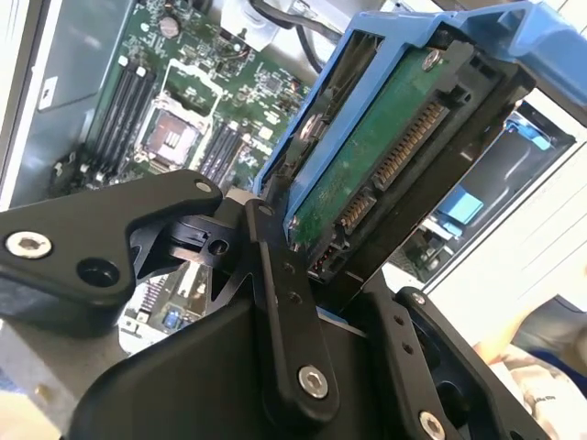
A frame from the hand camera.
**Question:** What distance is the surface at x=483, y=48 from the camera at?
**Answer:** I'd say 84 millimetres.

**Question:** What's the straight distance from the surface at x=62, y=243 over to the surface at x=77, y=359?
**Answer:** I get 22 millimetres.

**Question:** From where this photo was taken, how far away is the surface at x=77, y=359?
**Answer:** 61 millimetres from the camera.

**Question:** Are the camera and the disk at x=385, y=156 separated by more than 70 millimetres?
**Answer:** yes

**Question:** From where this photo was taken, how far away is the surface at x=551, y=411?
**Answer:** 808 millimetres or so.

